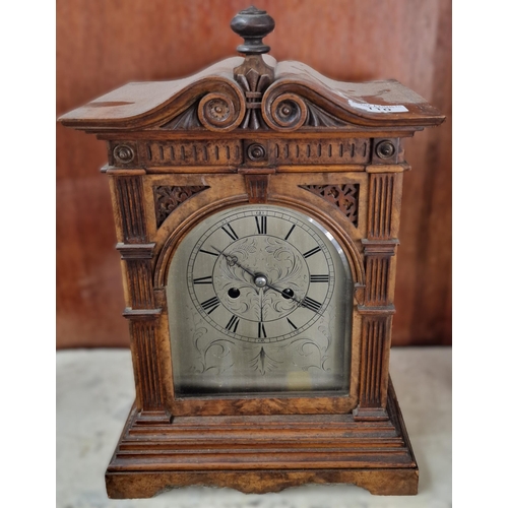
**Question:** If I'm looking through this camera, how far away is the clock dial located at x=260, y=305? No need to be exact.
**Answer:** About 93cm

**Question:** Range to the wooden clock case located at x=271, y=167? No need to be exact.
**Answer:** About 86cm

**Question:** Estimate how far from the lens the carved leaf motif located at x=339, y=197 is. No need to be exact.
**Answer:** About 88cm

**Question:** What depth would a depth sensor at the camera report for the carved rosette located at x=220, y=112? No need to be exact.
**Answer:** About 84cm

